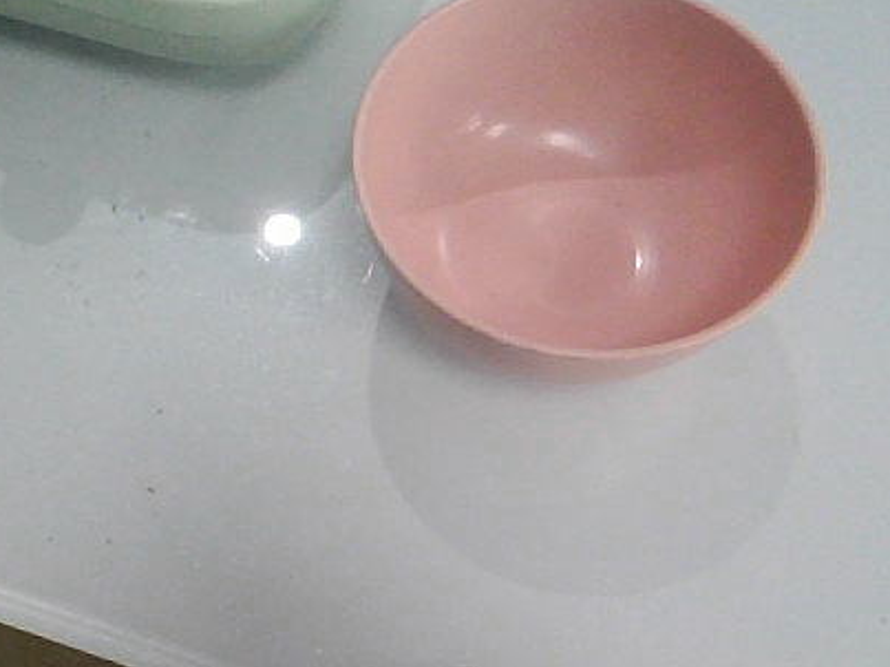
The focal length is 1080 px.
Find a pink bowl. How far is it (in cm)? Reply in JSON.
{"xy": [586, 160], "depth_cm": 36.4}
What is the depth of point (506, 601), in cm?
33.0
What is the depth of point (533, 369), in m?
0.31
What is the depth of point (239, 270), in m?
0.38
